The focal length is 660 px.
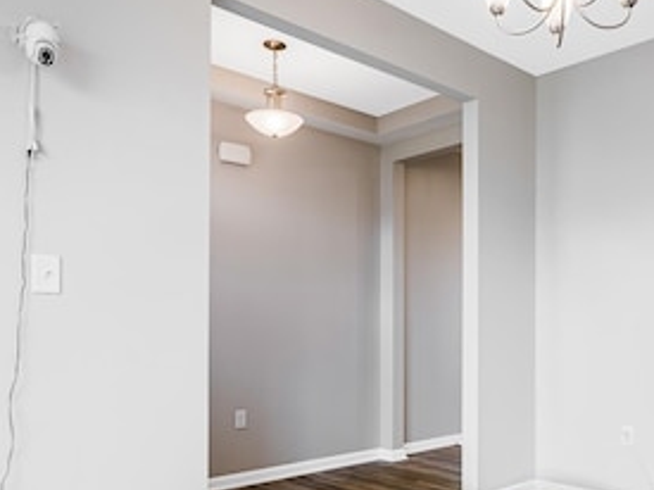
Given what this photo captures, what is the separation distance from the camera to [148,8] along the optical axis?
2665mm

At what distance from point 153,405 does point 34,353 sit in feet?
1.39

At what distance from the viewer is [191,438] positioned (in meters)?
2.57

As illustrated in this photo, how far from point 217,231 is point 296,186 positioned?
0.70 metres

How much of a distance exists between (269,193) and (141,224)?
2243mm

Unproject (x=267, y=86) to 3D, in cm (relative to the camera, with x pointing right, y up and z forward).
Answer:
(-32, 99, 457)

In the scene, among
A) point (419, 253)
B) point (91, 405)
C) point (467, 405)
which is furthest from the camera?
point (419, 253)

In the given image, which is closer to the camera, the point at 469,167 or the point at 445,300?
the point at 469,167

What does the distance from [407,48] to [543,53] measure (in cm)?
90

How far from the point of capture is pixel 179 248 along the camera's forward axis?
8.62 feet

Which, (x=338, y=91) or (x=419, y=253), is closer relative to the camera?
(x=338, y=91)

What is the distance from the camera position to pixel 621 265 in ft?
11.4

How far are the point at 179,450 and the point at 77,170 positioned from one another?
104 cm

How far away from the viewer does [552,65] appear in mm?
3927

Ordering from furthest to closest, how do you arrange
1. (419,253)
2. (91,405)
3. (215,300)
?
1. (419,253)
2. (215,300)
3. (91,405)

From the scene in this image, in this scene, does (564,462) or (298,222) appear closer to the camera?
(564,462)

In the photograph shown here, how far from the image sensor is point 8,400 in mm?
2235

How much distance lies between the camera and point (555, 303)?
3.81 metres

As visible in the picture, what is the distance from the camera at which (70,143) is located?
2.44m

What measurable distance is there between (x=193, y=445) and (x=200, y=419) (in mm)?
100

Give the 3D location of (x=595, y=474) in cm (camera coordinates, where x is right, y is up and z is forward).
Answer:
(155, -133, 345)

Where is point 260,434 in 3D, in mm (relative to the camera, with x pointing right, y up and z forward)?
(-416, -1296, 4517)

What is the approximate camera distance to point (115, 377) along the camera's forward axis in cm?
244
